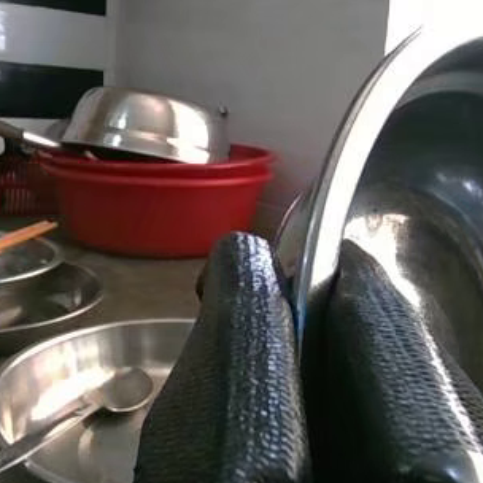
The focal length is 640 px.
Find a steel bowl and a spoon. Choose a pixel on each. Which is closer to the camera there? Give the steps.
Steel bowl: at (112, 118), depth ≈ 70.3 cm
Spoon: at (126, 390), depth ≈ 36.4 cm
Depths: 36.4 < 70.3
Closer to the camera: spoon
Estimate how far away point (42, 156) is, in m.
0.677
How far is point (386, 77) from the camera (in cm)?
9.9
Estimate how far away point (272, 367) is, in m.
0.064
